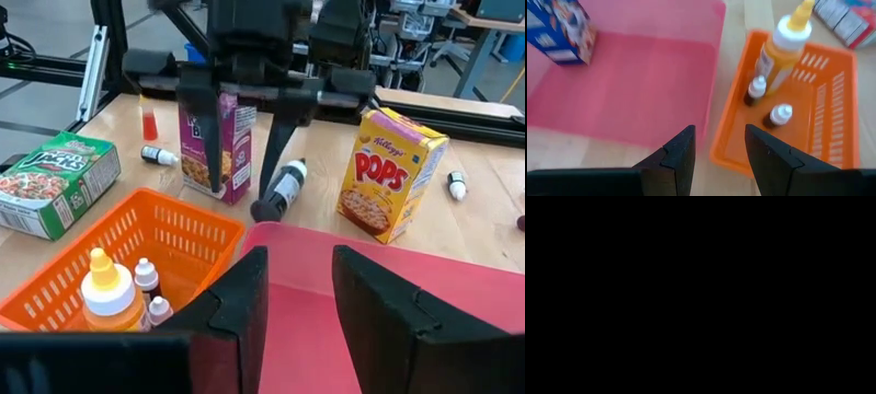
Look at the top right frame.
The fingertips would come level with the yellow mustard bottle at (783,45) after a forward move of 0.06m.
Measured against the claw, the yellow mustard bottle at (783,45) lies right.
